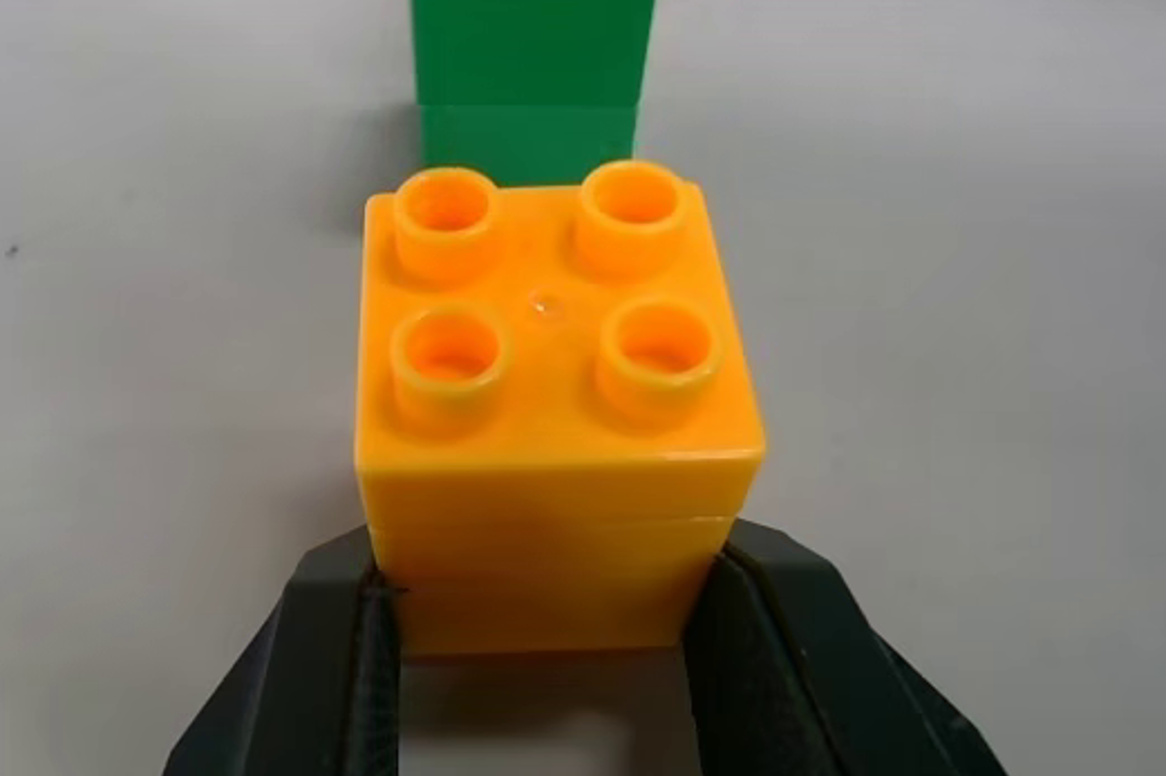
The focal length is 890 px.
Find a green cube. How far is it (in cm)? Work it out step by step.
Position in the image: (536, 63)
Edge pixels: (415, 73), (643, 73)
Span in the image = 643 − 415 = 228 px
Physical span ≈ 3.1 cm
Distance from the camera = focal length × physical span ÷ span in the image = 890 × 3.1 ÷ 228 = 12.1 cm
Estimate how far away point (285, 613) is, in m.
0.080
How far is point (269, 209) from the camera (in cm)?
13.2
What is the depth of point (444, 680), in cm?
8.9
